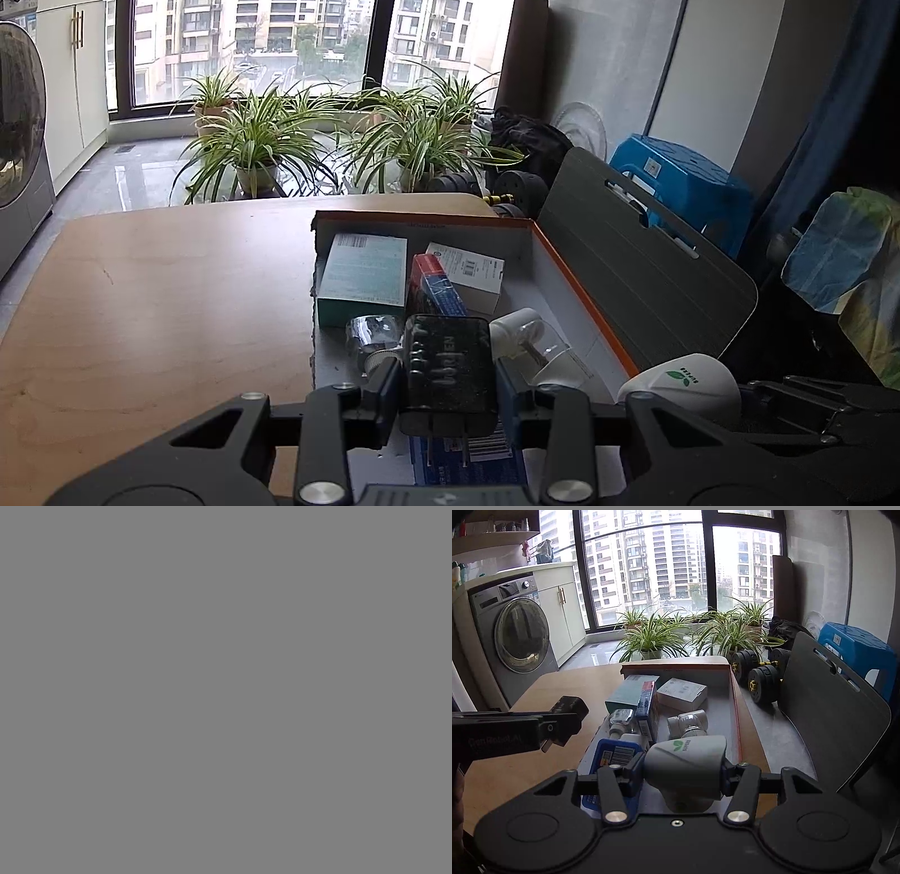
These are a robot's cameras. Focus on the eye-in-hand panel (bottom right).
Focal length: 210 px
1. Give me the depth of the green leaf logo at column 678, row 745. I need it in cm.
12.8
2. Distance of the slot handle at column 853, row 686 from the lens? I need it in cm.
45.9
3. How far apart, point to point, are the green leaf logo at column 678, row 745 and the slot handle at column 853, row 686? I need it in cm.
62.8
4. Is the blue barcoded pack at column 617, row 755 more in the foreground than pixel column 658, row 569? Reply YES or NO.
YES
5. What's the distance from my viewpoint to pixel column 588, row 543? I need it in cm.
143.9
